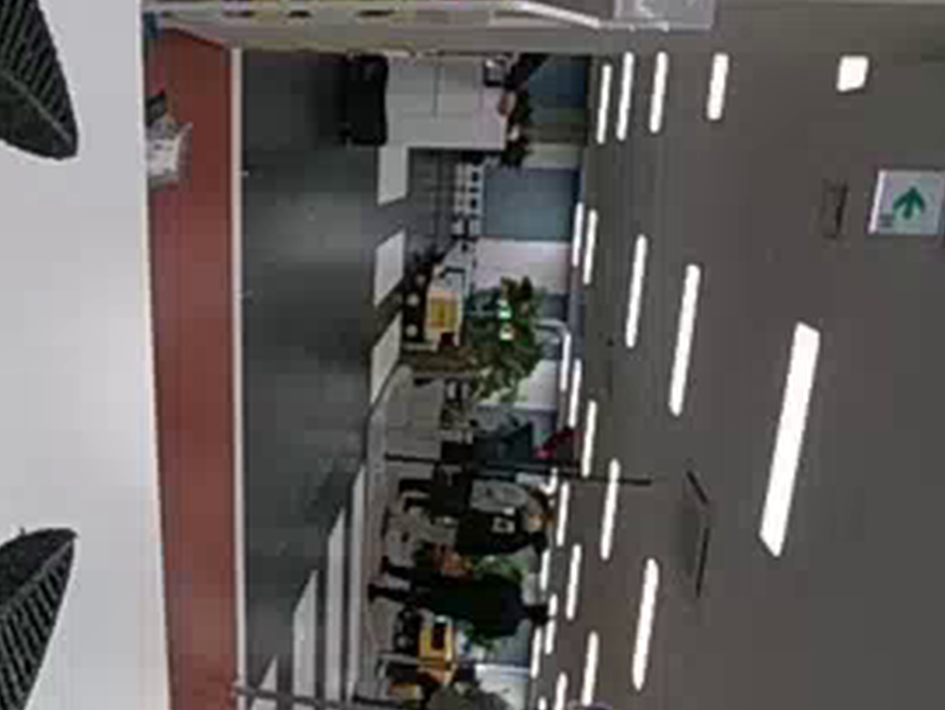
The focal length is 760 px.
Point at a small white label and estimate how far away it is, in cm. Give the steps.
Pixel: (908, 215)
Endpoints: (907, 232), (911, 172)
Span in the image = √((911 - 907)² + (232 - 172)²) = 60 px
Real span ≈ 21.1 cm
Depth = focal length · real span / span in the image = 760 · 21.1 / 60 = 267.3 cm
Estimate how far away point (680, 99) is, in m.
6.41
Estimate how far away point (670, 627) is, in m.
5.75
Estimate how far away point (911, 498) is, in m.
2.89
